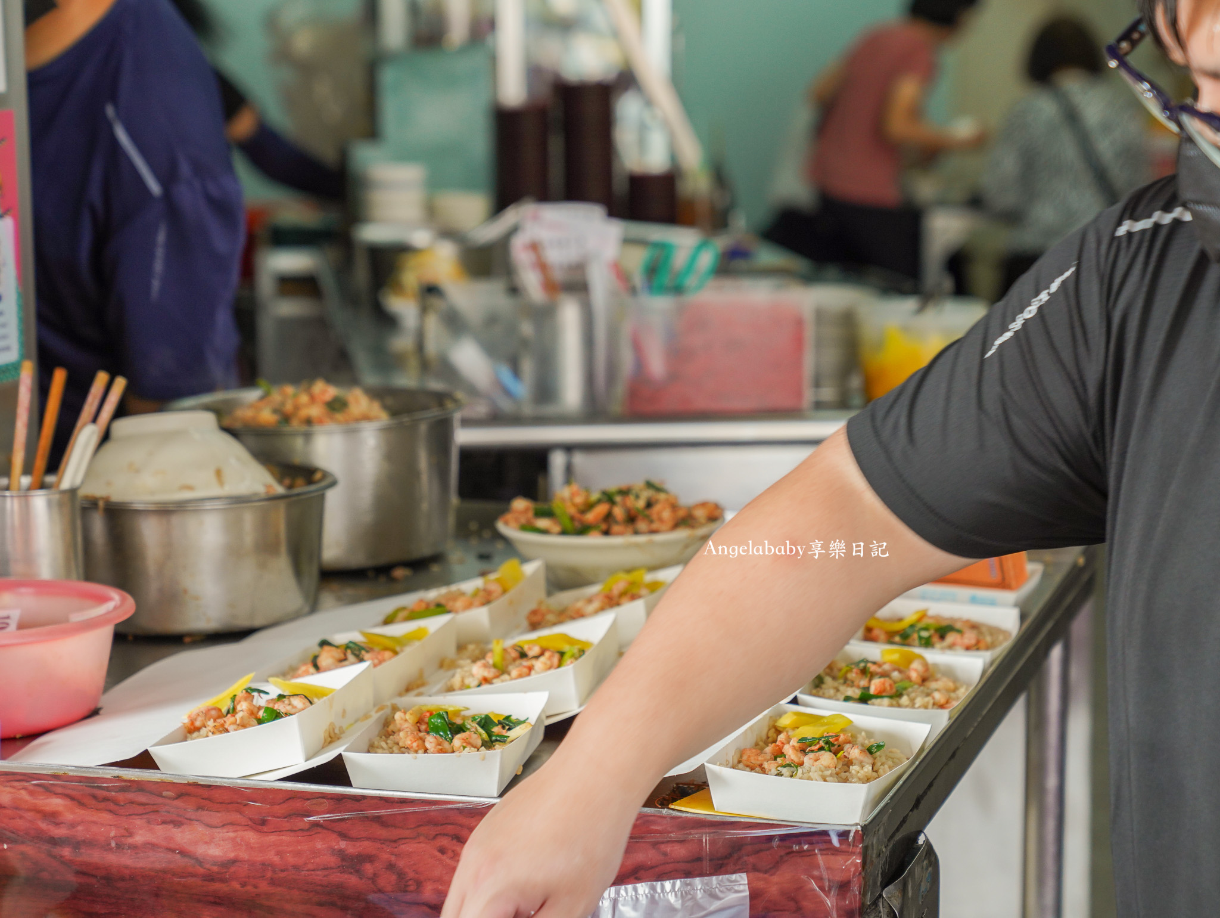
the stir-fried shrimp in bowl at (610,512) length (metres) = 0.23
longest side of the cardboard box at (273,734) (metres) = 0.17
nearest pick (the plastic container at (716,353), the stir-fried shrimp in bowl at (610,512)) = stir-fried shrimp in bowl
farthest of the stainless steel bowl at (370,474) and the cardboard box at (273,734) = stainless steel bowl
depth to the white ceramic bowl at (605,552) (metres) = 1.93
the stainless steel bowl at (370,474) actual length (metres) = 0.30
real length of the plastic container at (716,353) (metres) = 0.28
